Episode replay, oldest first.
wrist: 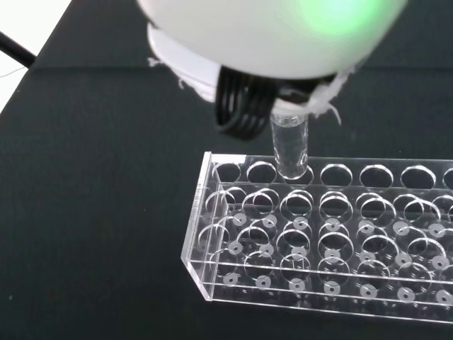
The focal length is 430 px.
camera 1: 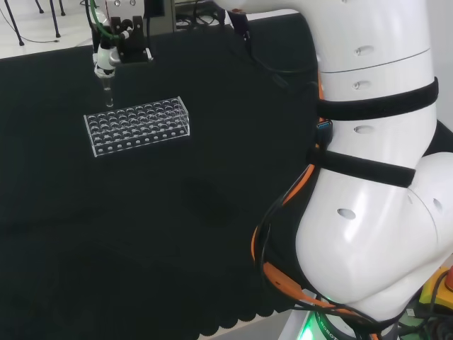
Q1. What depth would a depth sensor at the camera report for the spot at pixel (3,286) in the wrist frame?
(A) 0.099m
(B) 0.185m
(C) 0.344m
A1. (C) 0.344m

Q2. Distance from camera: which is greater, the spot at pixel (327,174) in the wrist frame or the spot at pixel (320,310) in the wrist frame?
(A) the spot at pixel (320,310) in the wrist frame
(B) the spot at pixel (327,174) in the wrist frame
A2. (B) the spot at pixel (327,174) in the wrist frame

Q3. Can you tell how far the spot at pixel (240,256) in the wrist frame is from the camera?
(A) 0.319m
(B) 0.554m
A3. (A) 0.319m

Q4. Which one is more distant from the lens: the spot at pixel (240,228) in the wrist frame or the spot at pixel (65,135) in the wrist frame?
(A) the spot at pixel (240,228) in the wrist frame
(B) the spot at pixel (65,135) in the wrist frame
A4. (B) the spot at pixel (65,135) in the wrist frame

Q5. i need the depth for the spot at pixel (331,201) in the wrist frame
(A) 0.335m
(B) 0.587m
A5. (A) 0.335m

